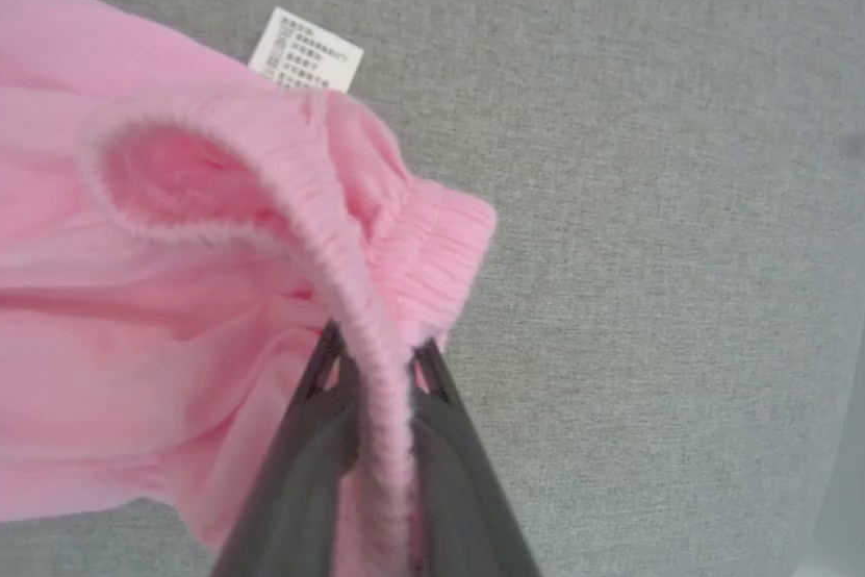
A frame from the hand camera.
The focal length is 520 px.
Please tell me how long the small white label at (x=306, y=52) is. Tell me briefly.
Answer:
2.7 centimetres, roughly.
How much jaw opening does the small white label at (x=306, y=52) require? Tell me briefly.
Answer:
1.8 centimetres, roughly.
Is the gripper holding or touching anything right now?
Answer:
It looks to be gripping the gathered edge of some pink fabric.
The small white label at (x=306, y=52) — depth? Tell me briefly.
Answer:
Roughly 14.0 centimetres.
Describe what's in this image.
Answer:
A dark two-fingered gripper is at a pink garment with gathered, ribbed edges and a white printed care tag, lying on a grey woven-looking surface.
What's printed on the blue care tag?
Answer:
The tag is white, not blue; it has small dark text and symbols.
